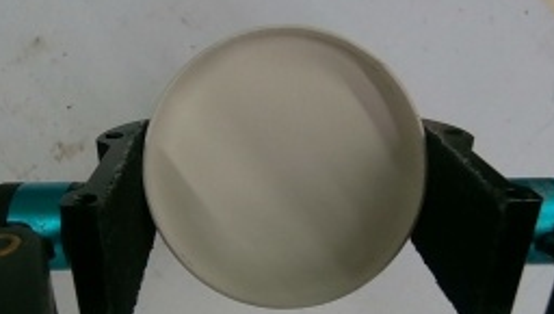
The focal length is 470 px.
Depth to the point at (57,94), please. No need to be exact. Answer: 30 cm.
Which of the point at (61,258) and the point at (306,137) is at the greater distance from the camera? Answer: The point at (306,137).
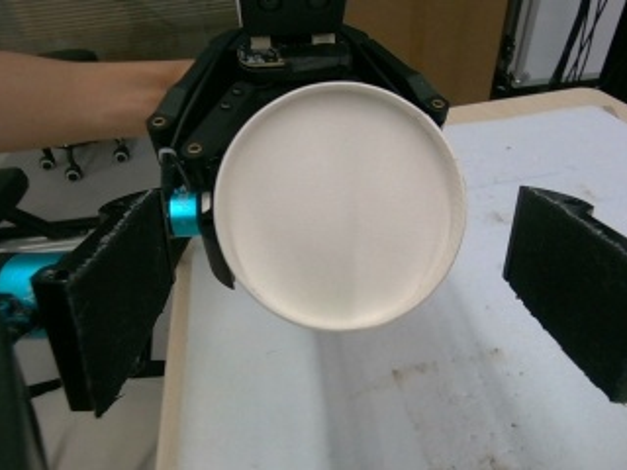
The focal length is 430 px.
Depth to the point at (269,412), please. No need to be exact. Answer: 26 cm.
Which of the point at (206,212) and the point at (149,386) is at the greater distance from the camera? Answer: The point at (149,386).
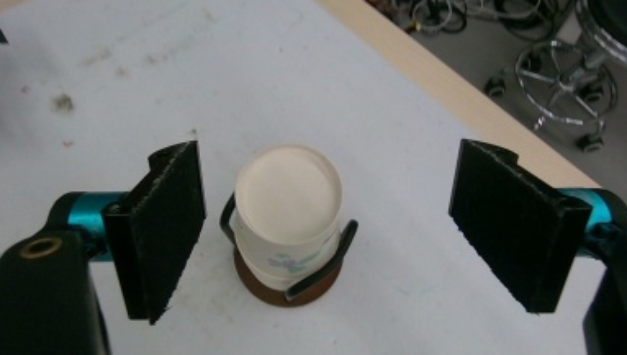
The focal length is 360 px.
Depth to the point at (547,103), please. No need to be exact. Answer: 118 cm.
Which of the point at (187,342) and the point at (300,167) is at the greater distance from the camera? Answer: The point at (187,342).
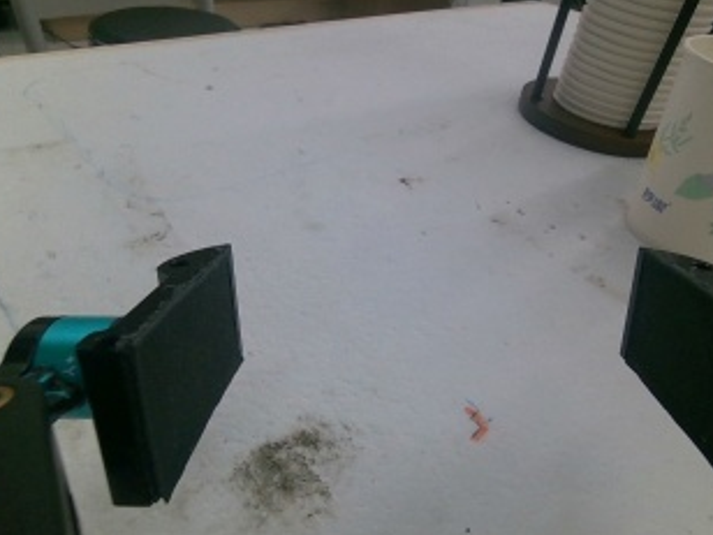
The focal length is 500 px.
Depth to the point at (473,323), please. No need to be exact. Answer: 17 cm.
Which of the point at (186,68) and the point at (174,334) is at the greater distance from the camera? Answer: The point at (186,68).
